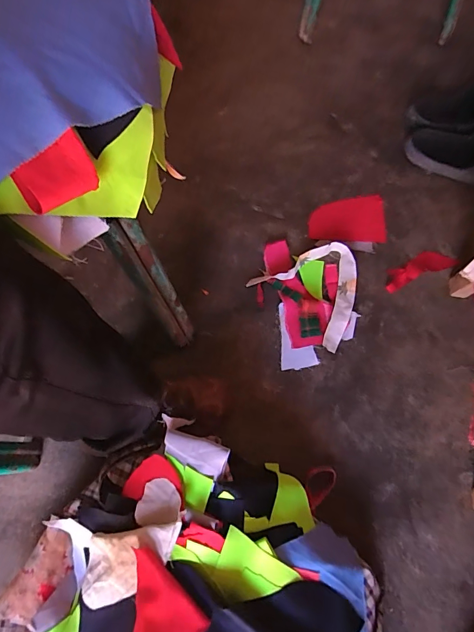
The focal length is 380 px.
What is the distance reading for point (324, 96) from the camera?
84.7 cm

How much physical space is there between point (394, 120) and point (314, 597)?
85.0cm

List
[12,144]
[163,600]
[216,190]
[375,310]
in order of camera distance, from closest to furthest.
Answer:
[12,144] → [163,600] → [375,310] → [216,190]

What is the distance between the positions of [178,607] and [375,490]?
0.316 metres

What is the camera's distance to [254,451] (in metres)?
0.575

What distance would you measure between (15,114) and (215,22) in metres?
1.046

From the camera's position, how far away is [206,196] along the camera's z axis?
0.746 meters

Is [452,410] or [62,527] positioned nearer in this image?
[62,527]

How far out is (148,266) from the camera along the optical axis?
44.6 centimetres

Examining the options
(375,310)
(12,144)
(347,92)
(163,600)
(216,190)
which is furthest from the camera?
(347,92)

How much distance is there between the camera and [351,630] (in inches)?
17.61

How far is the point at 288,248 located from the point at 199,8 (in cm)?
84.3

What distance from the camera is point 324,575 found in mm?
457

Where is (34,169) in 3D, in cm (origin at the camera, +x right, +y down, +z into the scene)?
(-13.1, -9.5, 24.9)

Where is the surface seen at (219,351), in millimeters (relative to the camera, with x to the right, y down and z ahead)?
(-30, 60, 642)

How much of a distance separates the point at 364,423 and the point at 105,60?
0.569 m

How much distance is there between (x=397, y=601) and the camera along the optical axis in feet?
1.713

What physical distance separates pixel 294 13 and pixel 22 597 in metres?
1.214

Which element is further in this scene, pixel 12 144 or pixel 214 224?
pixel 214 224

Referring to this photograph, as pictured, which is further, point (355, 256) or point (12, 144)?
point (355, 256)

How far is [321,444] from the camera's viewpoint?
1.936ft

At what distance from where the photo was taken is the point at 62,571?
1.572 ft

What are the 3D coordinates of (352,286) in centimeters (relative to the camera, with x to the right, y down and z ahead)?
(20.4, -5.2, 67.4)
